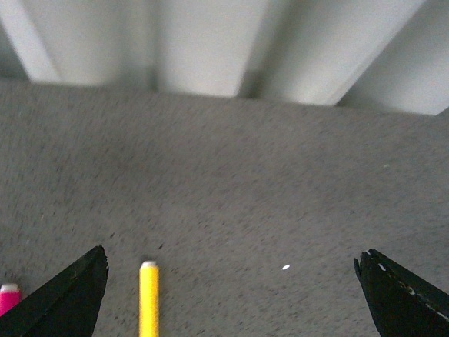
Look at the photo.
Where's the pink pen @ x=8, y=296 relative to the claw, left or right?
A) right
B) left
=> B) left
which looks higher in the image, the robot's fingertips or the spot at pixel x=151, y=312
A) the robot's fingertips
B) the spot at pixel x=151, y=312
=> A) the robot's fingertips
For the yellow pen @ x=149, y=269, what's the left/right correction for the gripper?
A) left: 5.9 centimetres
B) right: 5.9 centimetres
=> A) left: 5.9 centimetres
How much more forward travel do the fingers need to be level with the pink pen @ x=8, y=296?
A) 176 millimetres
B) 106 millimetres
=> B) 106 millimetres
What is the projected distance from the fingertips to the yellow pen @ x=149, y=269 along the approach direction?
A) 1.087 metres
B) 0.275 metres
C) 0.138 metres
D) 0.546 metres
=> C) 0.138 metres
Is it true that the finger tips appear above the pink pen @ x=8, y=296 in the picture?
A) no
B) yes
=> B) yes
